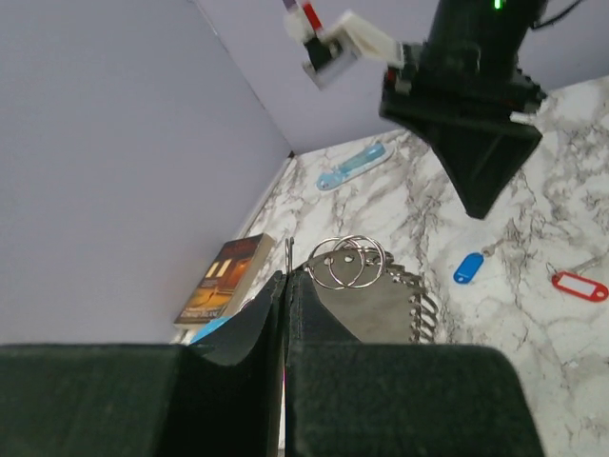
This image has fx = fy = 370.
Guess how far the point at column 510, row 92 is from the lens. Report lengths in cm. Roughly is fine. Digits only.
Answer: 22
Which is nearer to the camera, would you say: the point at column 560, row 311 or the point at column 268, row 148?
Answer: point at column 560, row 311
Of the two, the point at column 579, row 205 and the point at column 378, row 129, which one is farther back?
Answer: point at column 378, row 129
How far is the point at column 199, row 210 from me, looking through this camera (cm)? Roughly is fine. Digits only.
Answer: 74
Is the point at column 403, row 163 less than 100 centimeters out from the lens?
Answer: yes
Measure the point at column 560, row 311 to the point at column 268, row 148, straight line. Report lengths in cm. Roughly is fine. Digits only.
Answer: 71
